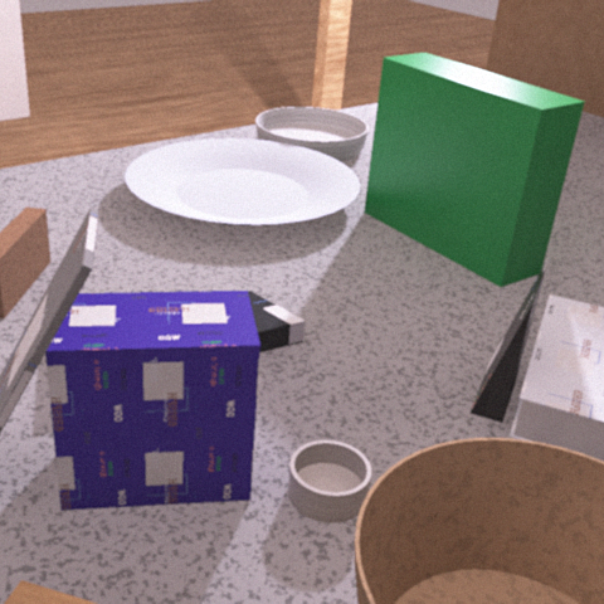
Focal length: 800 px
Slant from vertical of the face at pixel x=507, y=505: 13°
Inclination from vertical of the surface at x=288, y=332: 1°
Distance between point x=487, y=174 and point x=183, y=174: 12 in
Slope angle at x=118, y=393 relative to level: 90°
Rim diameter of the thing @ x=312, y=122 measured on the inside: 5 in
